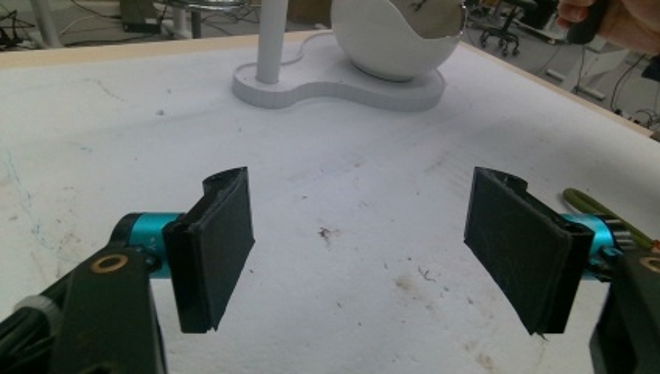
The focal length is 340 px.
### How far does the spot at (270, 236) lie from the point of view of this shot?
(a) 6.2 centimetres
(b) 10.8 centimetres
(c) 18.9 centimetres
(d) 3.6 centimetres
c

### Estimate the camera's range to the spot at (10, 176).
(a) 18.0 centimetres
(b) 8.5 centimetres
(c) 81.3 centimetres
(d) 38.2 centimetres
a

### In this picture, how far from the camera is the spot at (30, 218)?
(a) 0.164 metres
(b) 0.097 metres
a

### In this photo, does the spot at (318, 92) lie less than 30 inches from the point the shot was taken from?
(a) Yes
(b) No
a

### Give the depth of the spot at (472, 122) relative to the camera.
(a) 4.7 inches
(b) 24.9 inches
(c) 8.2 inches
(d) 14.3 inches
d

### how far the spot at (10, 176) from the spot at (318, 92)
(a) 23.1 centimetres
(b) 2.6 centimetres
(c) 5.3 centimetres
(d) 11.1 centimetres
a

